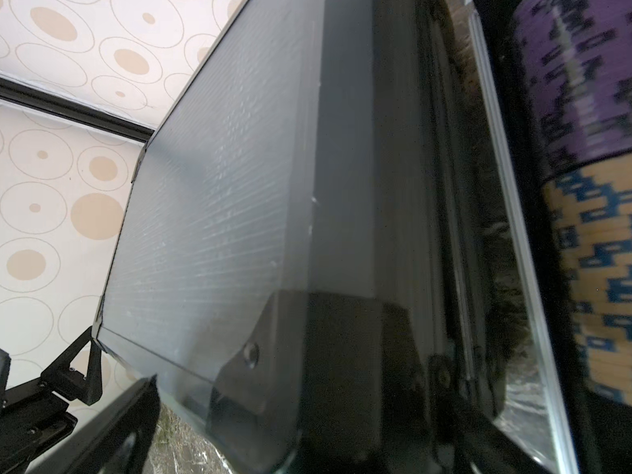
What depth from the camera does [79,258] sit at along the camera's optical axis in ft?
1.84

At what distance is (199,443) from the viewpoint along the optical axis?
1.116ft

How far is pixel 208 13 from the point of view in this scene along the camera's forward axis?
1.335 ft

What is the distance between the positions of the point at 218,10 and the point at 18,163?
515mm

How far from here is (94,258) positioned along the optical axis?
1.907 ft

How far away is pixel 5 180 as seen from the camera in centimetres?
48.5

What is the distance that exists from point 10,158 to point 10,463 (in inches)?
22.86

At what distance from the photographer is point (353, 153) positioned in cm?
7.8

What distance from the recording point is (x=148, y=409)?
0.08 metres

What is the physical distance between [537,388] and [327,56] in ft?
0.52

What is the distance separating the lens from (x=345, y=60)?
88 mm

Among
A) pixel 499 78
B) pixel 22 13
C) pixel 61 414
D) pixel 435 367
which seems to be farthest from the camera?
pixel 22 13

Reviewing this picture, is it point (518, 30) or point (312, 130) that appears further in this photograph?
point (518, 30)

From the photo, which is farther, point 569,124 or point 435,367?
point 569,124

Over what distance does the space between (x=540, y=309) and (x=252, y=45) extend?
167 millimetres

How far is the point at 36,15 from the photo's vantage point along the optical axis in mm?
380

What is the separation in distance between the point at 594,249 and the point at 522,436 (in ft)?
0.30

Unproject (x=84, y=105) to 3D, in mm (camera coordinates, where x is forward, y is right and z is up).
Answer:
(575, -539, 285)

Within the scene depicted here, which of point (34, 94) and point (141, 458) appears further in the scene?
point (34, 94)

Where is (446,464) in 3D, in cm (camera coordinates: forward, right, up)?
(8.1, 3.6, -6.0)

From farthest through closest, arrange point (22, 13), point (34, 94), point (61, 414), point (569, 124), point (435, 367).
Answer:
point (34, 94) > point (22, 13) > point (61, 414) > point (569, 124) > point (435, 367)

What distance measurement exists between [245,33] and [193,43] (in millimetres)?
410

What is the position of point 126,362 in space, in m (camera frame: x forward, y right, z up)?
(0.159, -0.120, -0.074)
